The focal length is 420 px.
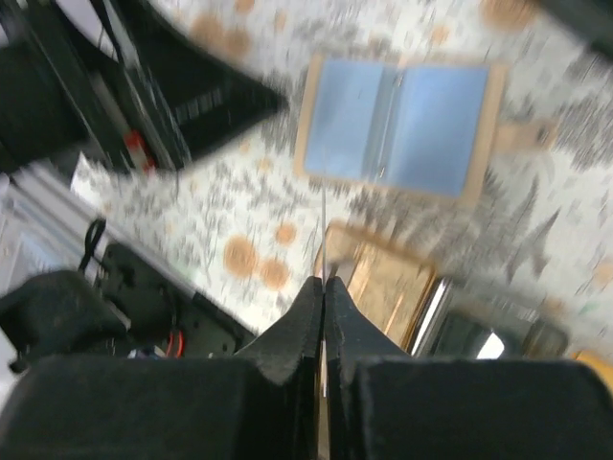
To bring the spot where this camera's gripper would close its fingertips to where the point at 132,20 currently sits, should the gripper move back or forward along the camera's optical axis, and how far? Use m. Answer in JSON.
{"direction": "forward", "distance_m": 0.029}

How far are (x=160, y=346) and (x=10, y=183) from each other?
33.7cm

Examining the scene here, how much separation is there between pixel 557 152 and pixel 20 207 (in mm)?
616

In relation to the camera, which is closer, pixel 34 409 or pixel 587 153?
pixel 34 409

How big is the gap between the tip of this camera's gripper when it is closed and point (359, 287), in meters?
0.201

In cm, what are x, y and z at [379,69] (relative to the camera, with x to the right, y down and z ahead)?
(5.9, -12.9, 33.2)

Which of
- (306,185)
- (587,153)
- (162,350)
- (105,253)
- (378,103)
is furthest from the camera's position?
(105,253)

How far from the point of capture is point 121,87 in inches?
7.29

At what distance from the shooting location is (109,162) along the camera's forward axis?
20.0 centimetres

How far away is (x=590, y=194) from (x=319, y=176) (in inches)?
8.00

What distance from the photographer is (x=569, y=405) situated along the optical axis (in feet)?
0.098

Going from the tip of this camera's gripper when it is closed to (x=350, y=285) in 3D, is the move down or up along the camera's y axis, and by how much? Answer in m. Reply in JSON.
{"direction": "down", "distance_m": 0.027}

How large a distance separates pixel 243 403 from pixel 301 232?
339 millimetres

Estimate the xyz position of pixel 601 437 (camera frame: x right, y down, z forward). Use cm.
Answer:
(2.1, 1.5, 2.8)

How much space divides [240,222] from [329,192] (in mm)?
97

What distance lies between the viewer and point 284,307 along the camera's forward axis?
0.381 metres

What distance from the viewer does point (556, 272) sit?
0.918 ft

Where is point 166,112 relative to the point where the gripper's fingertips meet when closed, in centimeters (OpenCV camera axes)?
(-6.8, -7.2, 3.7)

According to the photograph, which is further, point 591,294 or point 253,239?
point 253,239

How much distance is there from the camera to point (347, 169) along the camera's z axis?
34.0cm

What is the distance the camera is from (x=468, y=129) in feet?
0.964

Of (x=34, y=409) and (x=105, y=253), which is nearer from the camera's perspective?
(x=34, y=409)

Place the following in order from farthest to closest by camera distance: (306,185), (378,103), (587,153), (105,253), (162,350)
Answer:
(105,253) → (162,350) → (306,185) → (378,103) → (587,153)

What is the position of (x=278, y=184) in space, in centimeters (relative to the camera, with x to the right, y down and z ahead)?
(-2.5, -4.1, 38.0)

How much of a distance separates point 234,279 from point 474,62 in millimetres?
280

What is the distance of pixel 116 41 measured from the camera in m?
0.173

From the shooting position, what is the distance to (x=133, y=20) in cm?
17.8
